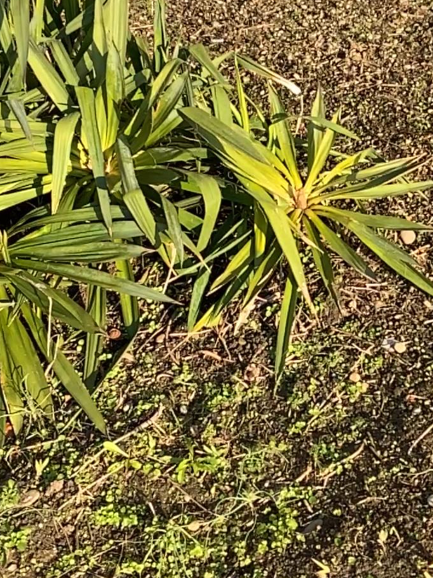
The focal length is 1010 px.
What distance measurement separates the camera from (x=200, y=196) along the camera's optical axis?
2.23 meters

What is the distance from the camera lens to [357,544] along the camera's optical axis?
1.65 m

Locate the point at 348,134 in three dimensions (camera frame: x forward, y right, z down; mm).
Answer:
(2693, 357, -418)

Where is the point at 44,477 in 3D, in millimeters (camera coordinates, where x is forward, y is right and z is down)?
(1916, -315, 345)

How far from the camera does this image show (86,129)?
225 cm

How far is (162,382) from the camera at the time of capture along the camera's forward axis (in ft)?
6.72

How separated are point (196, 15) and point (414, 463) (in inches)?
91.5

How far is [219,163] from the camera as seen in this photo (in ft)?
7.48

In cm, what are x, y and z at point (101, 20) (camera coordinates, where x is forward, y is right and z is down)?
(228, -26, -61)

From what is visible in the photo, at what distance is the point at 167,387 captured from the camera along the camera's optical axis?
6.69 ft

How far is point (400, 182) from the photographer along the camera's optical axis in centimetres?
231

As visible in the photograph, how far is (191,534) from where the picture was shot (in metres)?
1.74

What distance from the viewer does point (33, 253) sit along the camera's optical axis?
2.16 metres
